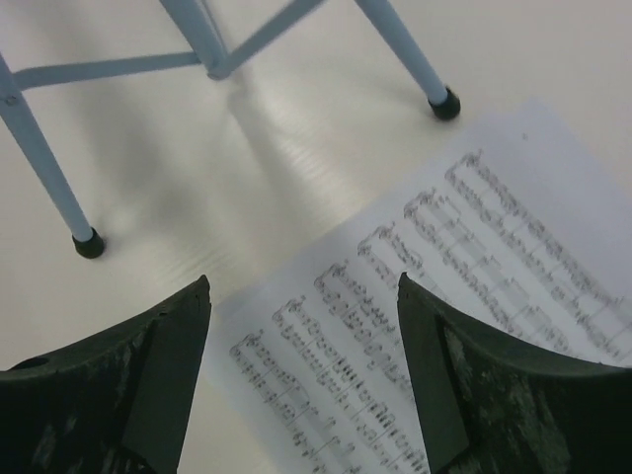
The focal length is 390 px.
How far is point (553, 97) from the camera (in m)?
0.292
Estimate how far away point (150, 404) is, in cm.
9.6
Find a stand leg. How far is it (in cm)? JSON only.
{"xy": [16, 114], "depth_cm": 19.1}
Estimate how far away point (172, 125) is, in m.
0.325
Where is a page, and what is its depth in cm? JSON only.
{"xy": [303, 355], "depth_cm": 28.7}
